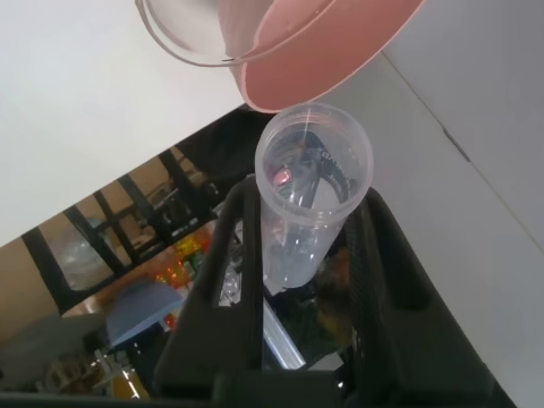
Question: Depth estimate for point (82, 111), please.
Answer: about 25.9 cm

Question: depth of point (41, 49)
Answer: about 19.9 cm

Question: Depth of point (441, 270) from the viewer?
Answer: about 50.3 cm

Question: Which is the closer of the two, point (511, 39) or point (418, 173)?
Answer: point (511, 39)

Question: Checking: how far is point (34, 342) from my camera right now?
Answer: about 249.4 cm

Question: Distance of point (34, 342) relative to point (418, 173)?
Answer: about 289.5 cm

Question: In this picture, how far from the camera is point (520, 23)?
Answer: about 26.9 cm

